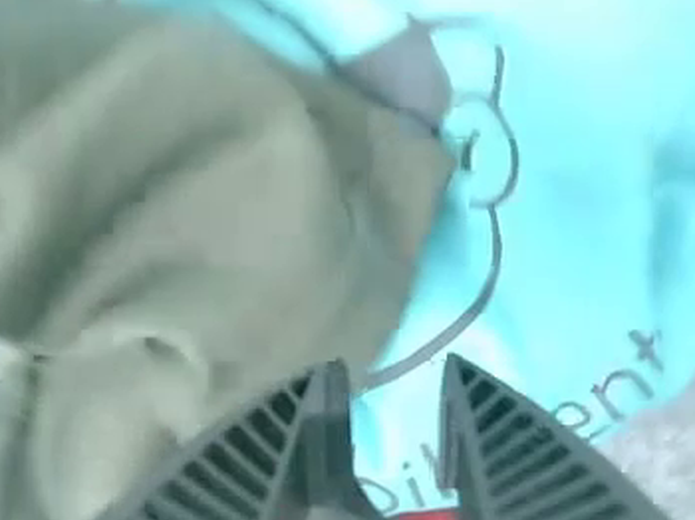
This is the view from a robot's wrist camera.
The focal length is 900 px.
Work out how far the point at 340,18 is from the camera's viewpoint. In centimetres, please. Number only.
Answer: 23.0
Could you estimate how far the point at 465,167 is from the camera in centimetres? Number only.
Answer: 23.2
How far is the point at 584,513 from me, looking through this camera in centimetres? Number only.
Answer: 9.3
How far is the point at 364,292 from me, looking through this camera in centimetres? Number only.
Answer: 21.9
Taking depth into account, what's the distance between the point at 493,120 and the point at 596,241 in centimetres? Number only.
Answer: 4.1
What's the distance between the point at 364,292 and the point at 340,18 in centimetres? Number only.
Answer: 7.1
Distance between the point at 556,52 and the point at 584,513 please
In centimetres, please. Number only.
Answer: 15.8
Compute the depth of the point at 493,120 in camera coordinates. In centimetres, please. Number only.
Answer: 23.1
